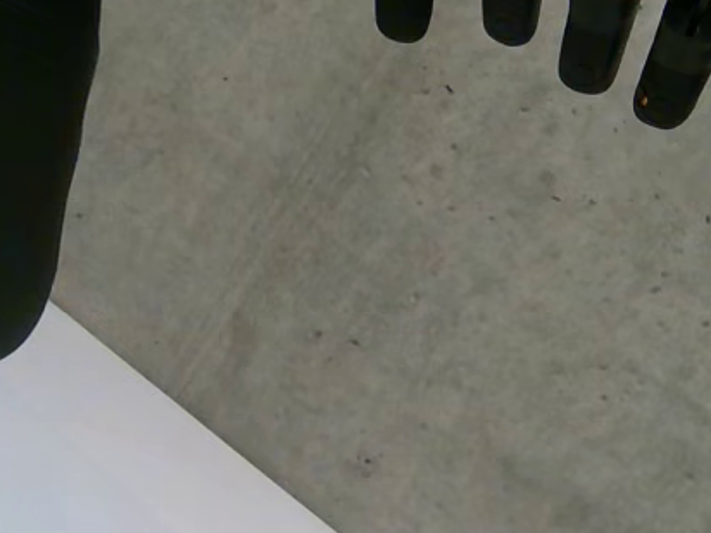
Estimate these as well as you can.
i need the depth for the spot at pixel (494, 426) 636 mm.
How far into the scene is the spot at pixel (539, 104), counting from the camera? 632 mm.
Estimate the real-world distance between the spot at pixel (653, 478) and the spot at pixel (261, 509). 358 mm.
Compute the norm of the vector from the spot at pixel (216, 12) to the spot at pixel (99, 504). 502 mm.
dist the spot at pixel (539, 104) to the spot at pixel (565, 14)? 86 mm.
